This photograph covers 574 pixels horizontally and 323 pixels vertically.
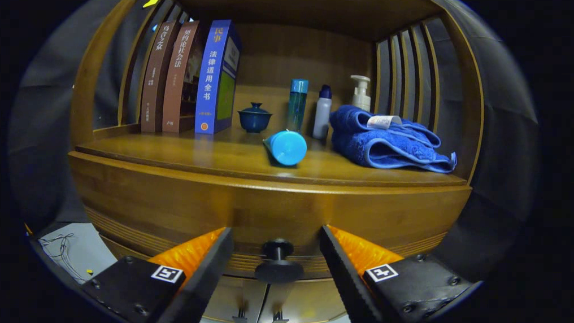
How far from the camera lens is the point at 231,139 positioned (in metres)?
0.274

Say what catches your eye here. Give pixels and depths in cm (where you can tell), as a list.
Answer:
- drawer (165,212): 12.7 cm
- countertop (227,158): 16.8 cm
- folded towel (384,142): 18.6 cm
- lidded cup (255,117): 35.5 cm
- knob (278,263)
- blue tube (286,146): 16.2 cm

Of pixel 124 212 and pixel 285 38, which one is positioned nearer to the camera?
pixel 124 212

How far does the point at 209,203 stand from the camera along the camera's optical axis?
0.416 feet

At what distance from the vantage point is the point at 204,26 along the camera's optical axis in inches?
9.91

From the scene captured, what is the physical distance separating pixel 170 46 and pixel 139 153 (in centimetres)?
26.5

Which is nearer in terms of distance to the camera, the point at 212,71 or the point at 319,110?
the point at 212,71

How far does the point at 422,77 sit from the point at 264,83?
0.390 meters

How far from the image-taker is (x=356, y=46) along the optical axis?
427 millimetres

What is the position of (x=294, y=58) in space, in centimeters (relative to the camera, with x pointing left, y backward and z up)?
(-2.5, -43.3, 32.3)

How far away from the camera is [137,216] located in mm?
126

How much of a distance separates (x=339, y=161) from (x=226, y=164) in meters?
0.129

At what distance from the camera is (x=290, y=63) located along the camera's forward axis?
0.437m

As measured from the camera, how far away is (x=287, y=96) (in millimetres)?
463

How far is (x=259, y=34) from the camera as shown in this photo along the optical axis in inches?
15.87

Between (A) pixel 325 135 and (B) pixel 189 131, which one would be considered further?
(A) pixel 325 135

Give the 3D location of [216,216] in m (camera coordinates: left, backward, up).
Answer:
(0.054, -0.130, -0.049)

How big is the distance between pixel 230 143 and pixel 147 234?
0.174 m
